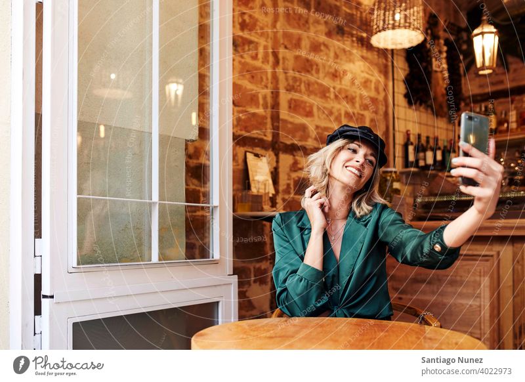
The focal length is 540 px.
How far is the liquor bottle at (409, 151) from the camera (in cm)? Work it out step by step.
Edge pixels: (408, 129), (409, 168)
Real size ~ 24.3 cm
Size in the image = sqrt((409 - 408)**2 + (168 - 129)**2) = 39 px
Distance = focal length * real size / size in the image = 540 * 24.3 / 39 = 336.5 cm
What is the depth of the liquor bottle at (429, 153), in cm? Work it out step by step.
Edge pixels: (429, 136), (428, 167)
Real size ~ 19.3 cm
Size in the image = sqrt((429 - 428)**2 + (167 - 136)**2) = 31 px
Distance = focal length * real size / size in the image = 540 * 19.3 / 31 = 336.2 cm
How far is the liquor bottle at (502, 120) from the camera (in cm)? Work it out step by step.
Edge pixels: (501, 110), (502, 132)
Real size ~ 13.3 cm
Size in the image = sqrt((502 - 501)**2 + (132 - 110)**2) = 22 px
Distance = focal length * real size / size in the image = 540 * 13.3 / 22 = 326.5 cm
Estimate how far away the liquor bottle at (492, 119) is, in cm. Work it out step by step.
Edge pixels: (489, 101), (494, 134)
Real size ~ 20.4 cm
Size in the image = sqrt((494 - 489)**2 + (134 - 101)**2) = 33 px
Distance = focal length * real size / size in the image = 540 * 20.4 / 33 = 333.8 cm
